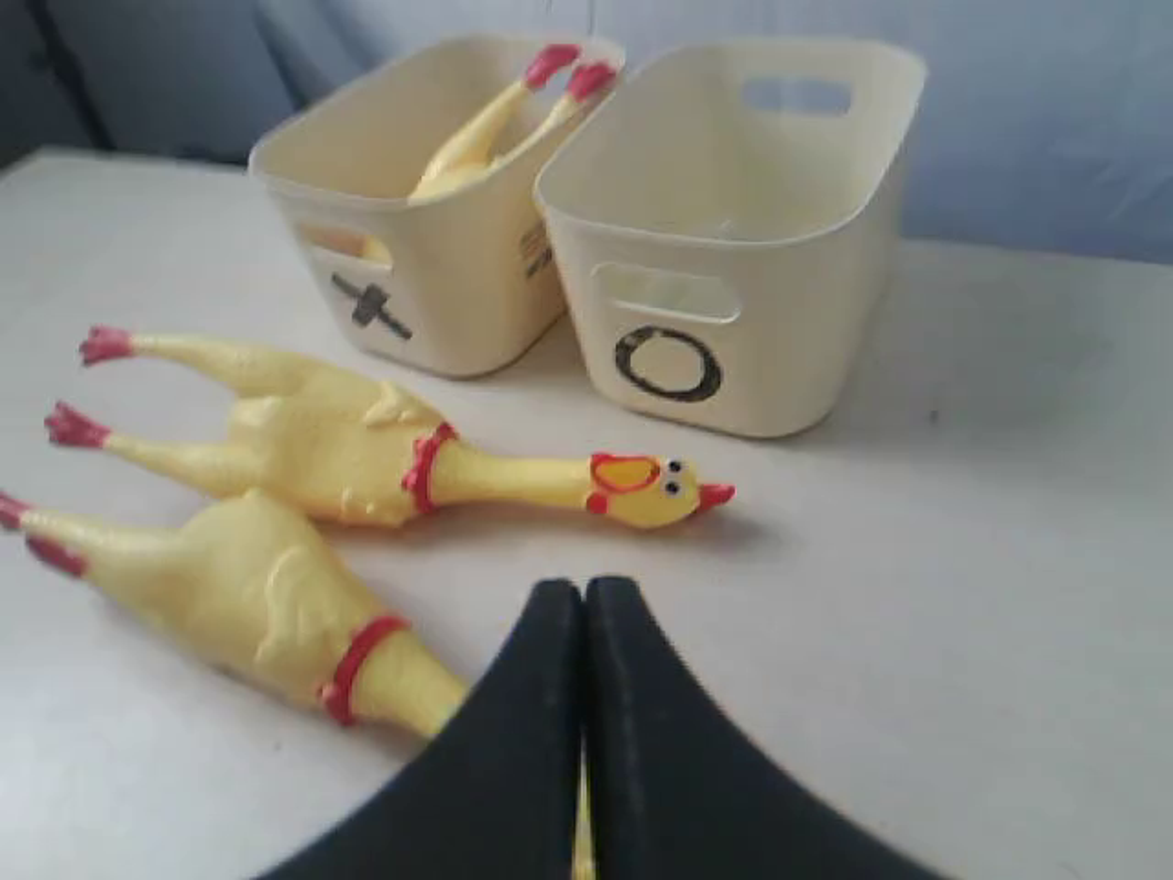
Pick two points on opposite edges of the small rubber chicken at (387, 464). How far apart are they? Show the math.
Physical span ≈ 7.3 cm
Endpoints: (375, 525), (404, 390)
Span in pixels = √((404 - 375)² + (525 - 390)²) = 138 px
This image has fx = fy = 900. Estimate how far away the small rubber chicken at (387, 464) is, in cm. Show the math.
Depth = focal length · physical span / span in pixels = 900 · 7.3 / 138 = 47.6 cm
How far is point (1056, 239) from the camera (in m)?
0.73
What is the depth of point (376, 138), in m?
0.66
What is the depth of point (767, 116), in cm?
62.7
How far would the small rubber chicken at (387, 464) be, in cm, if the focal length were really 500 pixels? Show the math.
Depth = focal length · physical span / span in pixels = 500 · 7.3 / 138 = 26.4 cm
